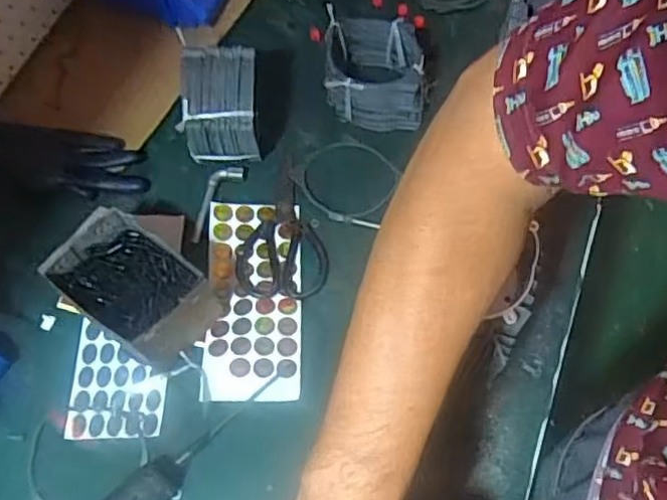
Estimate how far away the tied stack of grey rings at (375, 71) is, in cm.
81.6
